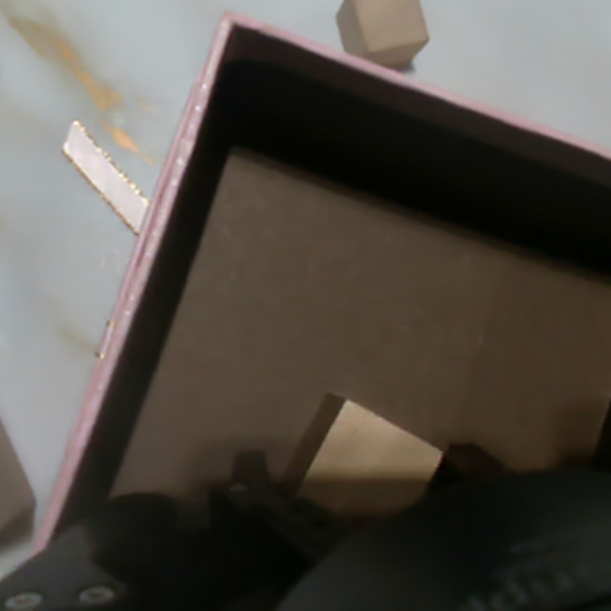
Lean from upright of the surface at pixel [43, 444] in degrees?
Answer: 90°
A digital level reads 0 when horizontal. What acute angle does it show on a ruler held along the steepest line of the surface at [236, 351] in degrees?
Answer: 0°
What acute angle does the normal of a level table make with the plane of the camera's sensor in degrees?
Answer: 81°
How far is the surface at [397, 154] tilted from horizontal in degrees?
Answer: 87°
